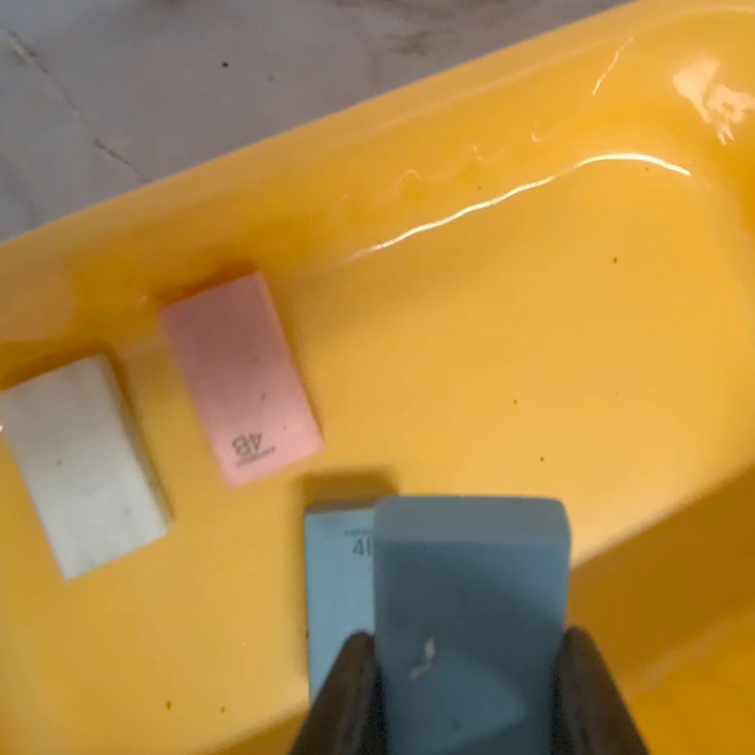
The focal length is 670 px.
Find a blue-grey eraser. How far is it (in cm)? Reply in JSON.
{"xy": [470, 573], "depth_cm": 8.0}
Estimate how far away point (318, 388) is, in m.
0.169
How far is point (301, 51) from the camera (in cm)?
17.5
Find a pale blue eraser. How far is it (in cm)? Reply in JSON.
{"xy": [336, 573], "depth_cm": 15.8}
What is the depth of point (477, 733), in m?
0.083
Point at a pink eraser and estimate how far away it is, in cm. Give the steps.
Pixel: (244, 380)
Endpoints: (207, 290), (275, 471)
Size in pixels = √((275 − 207)² + (471 − 290)²) = 193 px
Physical size ≈ 4.3 cm
Depth = focal length × physical size / size in pixels = 670 × 4.3 / 193 = 14.9 cm
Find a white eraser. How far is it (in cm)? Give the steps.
Pixel: (85, 468)
Endpoints: (44, 373), (120, 558)
Size in pixels = √((120 − 44)² + (558 − 373)²) = 200 px
Physical size ≈ 4.4 cm
Depth = focal length × physical size / size in pixels = 670 × 4.4 / 200 = 14.7 cm
